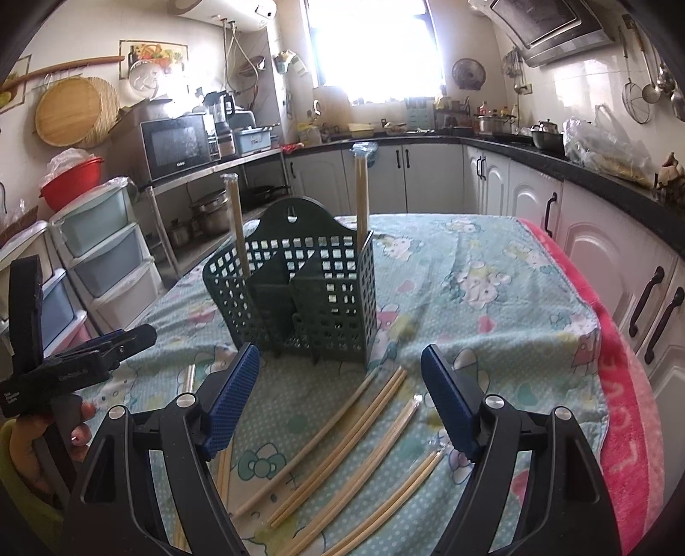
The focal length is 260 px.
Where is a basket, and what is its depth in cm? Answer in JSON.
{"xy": [305, 298], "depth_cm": 23.5}
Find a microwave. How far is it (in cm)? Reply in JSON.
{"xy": [150, 151], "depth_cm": 72.7}
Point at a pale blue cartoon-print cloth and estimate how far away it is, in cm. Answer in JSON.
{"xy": [474, 286], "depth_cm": 34.4}
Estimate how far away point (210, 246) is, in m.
1.10
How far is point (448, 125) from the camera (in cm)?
168.7
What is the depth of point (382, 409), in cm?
21.5
